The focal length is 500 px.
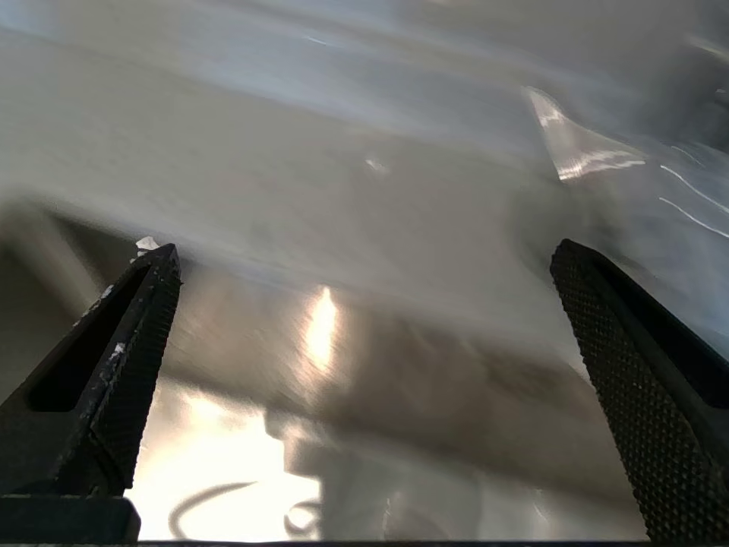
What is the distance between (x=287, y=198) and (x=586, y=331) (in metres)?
0.163

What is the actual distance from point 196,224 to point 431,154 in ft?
0.411

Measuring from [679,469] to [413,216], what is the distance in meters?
0.182

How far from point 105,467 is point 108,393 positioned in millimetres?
11

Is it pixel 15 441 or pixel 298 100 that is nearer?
pixel 15 441

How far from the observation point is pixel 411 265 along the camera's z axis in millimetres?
234

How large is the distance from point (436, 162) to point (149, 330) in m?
0.199

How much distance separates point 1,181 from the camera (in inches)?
8.56

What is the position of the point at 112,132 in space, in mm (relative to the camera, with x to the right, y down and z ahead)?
(-127, -71, 241)

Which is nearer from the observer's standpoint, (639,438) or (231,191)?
(639,438)

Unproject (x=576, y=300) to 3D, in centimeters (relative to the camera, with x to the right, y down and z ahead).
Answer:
(4.6, 0.6, 11.2)

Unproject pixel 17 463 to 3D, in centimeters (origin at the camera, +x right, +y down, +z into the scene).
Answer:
(-4.5, 2.5, 6.0)

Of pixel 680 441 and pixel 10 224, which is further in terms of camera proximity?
pixel 10 224

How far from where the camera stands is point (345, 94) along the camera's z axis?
0.254 meters

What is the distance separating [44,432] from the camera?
6.5 centimetres

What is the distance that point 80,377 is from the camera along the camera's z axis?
78mm

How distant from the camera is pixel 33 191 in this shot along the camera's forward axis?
217 mm

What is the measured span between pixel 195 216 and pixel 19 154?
9.3cm

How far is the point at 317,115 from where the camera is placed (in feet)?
0.842

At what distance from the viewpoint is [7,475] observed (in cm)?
5.8

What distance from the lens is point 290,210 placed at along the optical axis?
0.236 m
